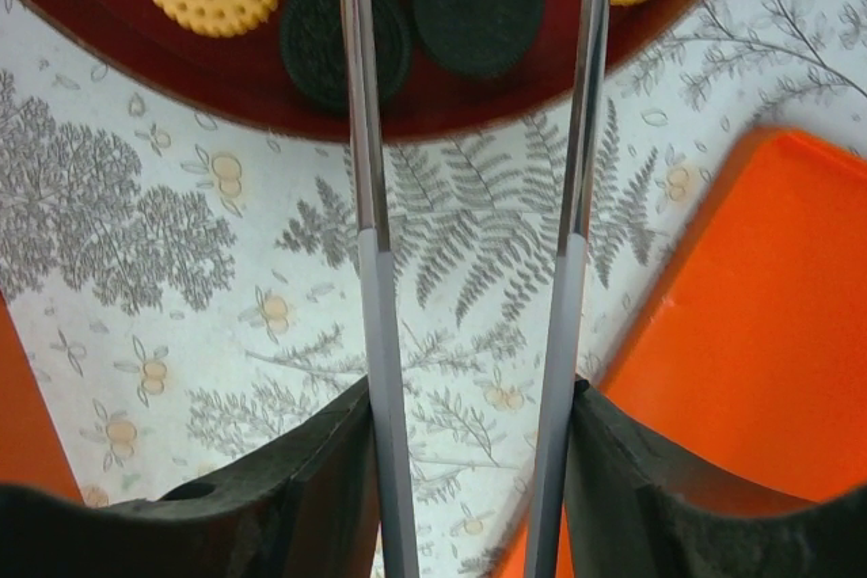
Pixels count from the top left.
Ignoring the half of the frame that the swirled orange cookie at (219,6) is missing from, which half remains to look at, right or left?
Answer:
Left
On a centred gripper, which side is a bumper pad against the swirled orange cookie least needed, left or right?
Answer:
Right
